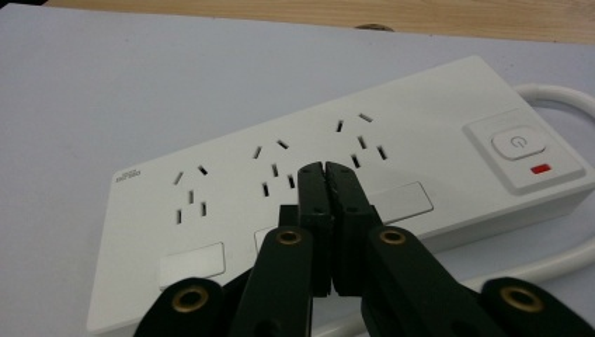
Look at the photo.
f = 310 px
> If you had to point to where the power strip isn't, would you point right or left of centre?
left
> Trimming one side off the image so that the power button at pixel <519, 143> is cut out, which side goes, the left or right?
right
